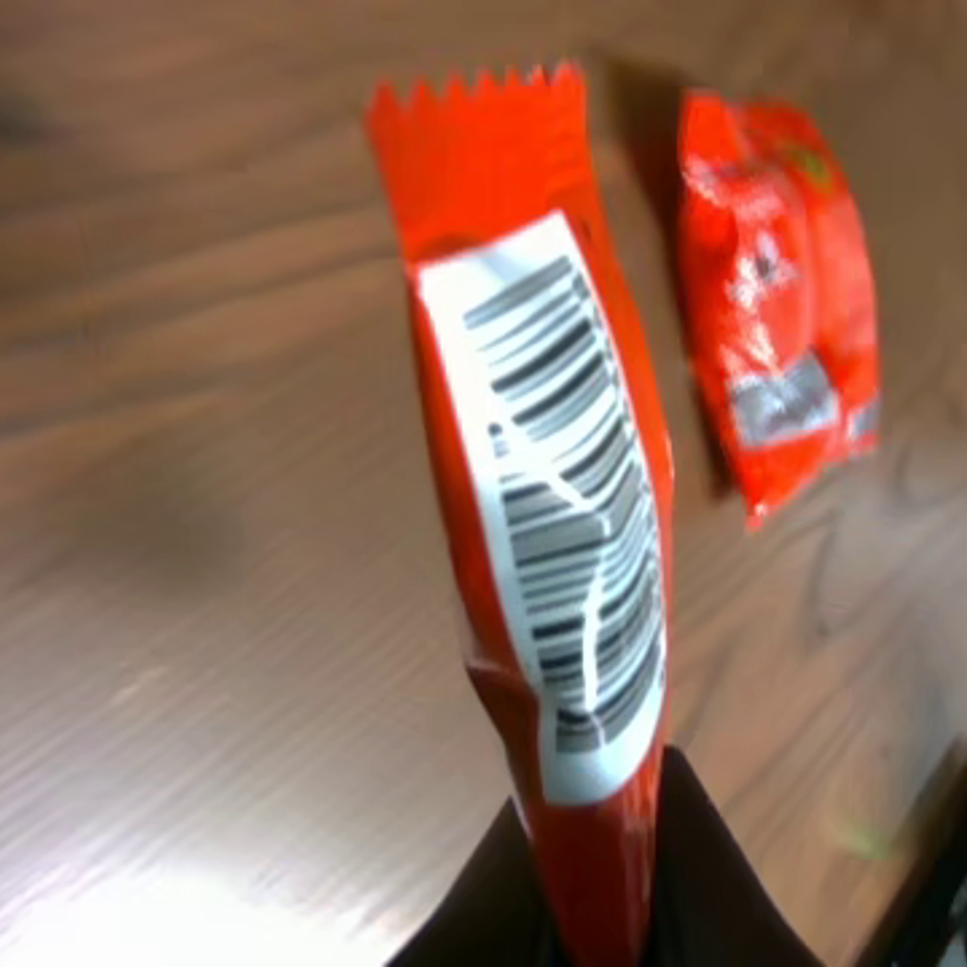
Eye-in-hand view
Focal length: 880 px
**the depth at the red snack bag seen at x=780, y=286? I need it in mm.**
330 millimeters

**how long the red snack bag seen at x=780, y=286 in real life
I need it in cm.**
15.1 centimeters

